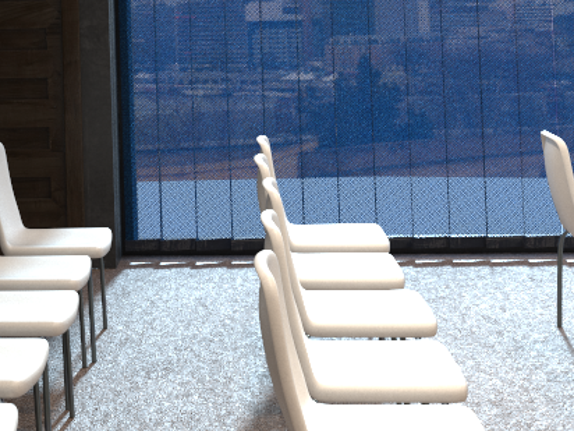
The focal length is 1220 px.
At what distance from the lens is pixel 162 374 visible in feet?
17.2

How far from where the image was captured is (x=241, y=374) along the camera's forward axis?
5.25 m

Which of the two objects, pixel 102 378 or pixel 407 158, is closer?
pixel 102 378

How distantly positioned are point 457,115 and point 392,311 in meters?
2.98

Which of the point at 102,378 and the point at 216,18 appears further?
the point at 216,18

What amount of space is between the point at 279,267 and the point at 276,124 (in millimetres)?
3684

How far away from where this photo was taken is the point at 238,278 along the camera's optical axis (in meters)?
6.86

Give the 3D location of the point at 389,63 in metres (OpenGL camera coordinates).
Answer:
(0.59, 0.86, -7.13)

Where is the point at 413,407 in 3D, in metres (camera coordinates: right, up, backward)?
(0.31, -0.48, -3.41)

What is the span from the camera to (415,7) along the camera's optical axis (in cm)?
707

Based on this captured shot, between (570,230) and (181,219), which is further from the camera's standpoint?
(181,219)

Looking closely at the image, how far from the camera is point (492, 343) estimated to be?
569cm

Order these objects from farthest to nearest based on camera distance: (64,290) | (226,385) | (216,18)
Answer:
1. (216,18)
2. (226,385)
3. (64,290)

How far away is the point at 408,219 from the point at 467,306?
110cm

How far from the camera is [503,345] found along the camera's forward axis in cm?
567

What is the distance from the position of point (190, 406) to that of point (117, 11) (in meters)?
3.01

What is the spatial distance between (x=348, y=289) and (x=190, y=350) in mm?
1045

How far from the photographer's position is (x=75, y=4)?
6782 millimetres

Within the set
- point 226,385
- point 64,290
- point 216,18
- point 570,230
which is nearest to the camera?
point 64,290

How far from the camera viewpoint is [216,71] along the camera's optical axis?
7127 mm

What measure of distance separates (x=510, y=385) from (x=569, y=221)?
795 mm

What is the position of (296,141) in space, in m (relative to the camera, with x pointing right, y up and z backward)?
(0.05, 0.42, -7.21)

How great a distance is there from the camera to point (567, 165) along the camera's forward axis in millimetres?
5379
